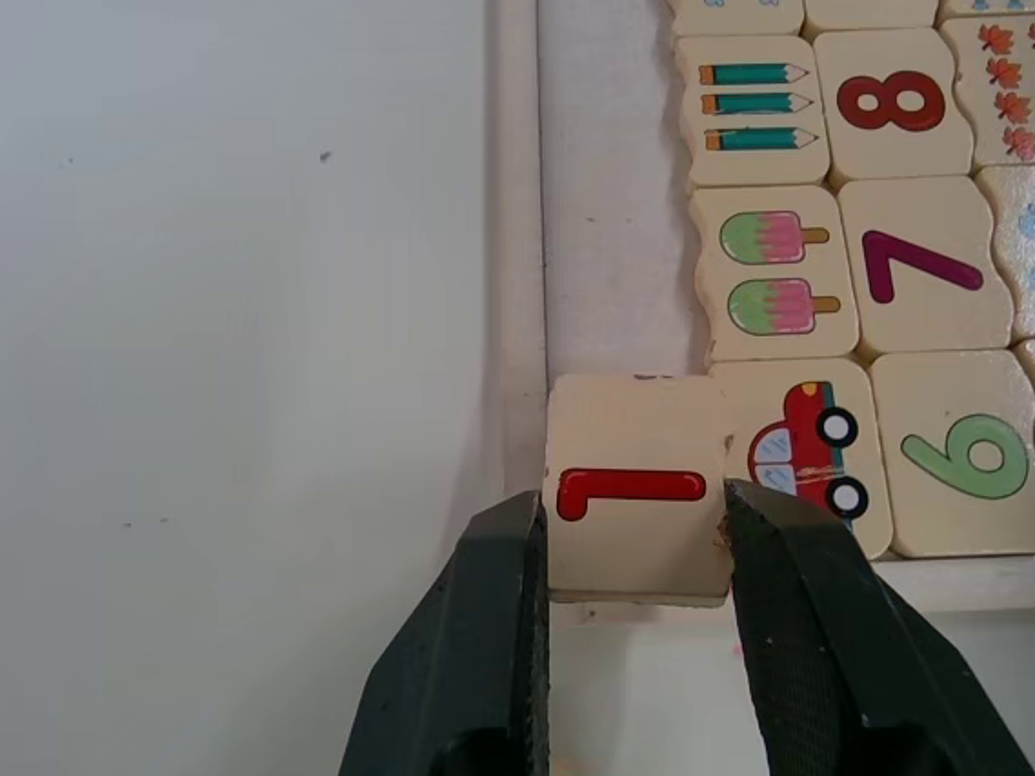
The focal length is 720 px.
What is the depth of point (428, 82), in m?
0.147
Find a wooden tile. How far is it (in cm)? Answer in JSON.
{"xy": [974, 491], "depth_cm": 11.8}
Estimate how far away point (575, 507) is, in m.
0.097
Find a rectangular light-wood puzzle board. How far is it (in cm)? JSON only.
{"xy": [699, 258], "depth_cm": 13.1}
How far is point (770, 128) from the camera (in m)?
0.138
